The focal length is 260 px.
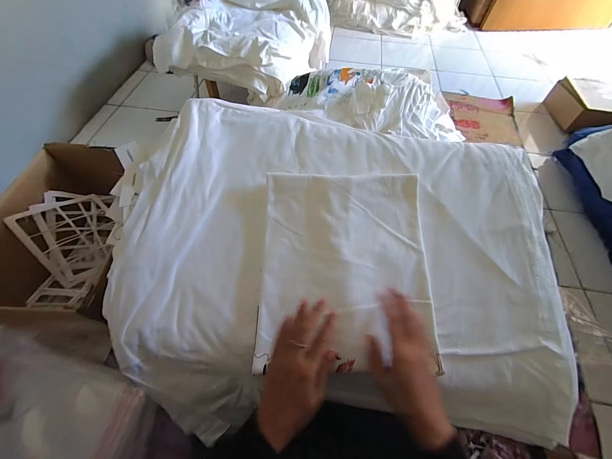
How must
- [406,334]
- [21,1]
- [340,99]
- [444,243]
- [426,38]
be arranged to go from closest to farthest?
1. [406,334]
2. [444,243]
3. [340,99]
4. [21,1]
5. [426,38]

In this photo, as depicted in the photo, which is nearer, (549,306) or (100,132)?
(549,306)

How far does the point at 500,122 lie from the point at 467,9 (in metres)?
1.23

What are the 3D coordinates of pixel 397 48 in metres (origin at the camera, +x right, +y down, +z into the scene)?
(0.605, -1.201, 1.731)

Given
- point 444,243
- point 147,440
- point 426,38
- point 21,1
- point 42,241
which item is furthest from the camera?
point 426,38

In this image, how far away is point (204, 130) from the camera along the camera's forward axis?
0.51m

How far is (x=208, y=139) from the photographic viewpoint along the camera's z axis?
1.669 feet

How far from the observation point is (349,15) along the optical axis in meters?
1.68

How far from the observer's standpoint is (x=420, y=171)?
1.675ft

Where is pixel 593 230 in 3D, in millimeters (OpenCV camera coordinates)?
(1035, 2, 937)

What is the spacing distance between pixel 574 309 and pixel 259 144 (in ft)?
2.77

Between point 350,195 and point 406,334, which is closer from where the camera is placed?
point 406,334

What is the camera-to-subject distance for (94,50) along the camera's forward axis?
1.29 metres

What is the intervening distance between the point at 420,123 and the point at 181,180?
0.76m

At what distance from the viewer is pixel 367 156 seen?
52.8 cm

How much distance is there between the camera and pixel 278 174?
1.556 ft

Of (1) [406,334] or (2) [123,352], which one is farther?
(2) [123,352]

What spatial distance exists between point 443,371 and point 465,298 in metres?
0.12

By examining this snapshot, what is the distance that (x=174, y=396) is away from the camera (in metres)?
0.42

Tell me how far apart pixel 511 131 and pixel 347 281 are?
1235 millimetres

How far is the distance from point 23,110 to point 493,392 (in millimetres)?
1742

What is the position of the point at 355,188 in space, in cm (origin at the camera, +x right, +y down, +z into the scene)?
(8.6, -7.2, 46.0)

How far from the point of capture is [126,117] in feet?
3.98
